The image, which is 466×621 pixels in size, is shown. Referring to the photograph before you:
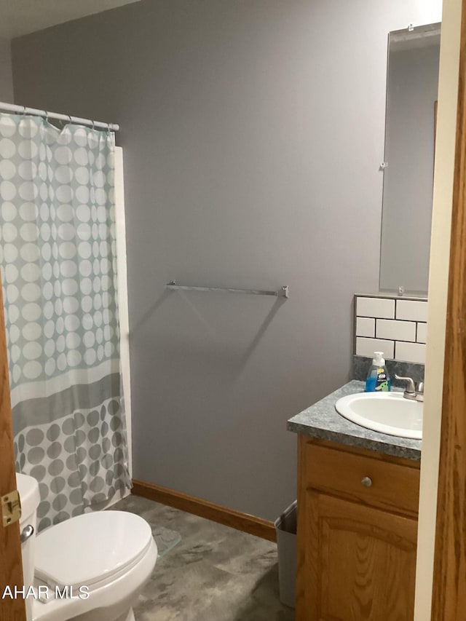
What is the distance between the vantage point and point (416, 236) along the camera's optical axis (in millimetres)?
1982

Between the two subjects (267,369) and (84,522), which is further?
(267,369)

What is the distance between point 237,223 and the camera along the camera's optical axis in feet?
7.84

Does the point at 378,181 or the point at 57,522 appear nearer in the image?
the point at 378,181

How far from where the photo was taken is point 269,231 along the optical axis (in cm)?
231

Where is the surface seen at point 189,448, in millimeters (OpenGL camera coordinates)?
(-210, -671, -2695)

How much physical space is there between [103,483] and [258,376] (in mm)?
971

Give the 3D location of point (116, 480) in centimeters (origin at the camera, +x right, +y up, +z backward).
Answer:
(-59, -86, -281)

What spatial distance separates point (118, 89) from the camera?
2.64 m

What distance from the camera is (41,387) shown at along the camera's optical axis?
2393 mm

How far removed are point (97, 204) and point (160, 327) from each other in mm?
649

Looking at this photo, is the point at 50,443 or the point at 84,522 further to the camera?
the point at 50,443

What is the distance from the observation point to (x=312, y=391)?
229 cm

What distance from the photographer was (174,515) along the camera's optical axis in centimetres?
270

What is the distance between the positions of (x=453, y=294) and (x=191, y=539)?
7.08 ft

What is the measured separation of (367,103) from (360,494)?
135cm

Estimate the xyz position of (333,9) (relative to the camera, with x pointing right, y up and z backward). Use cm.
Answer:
(37, 111, -204)

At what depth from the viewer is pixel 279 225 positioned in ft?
7.48

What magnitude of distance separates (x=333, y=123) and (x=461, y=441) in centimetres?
167

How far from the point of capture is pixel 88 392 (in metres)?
2.60

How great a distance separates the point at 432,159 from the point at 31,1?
193cm
